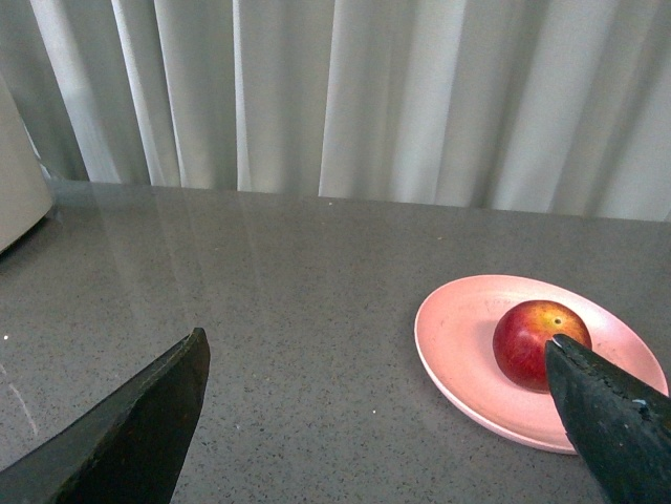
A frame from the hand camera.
Range to the apple @ (529, 336)? About 14.2 in
Range to pixel (216, 50)? About 25.9 in
Range to the plate @ (456, 336)? About 17.5 in
Range to pixel (464, 69)? About 23.7 in
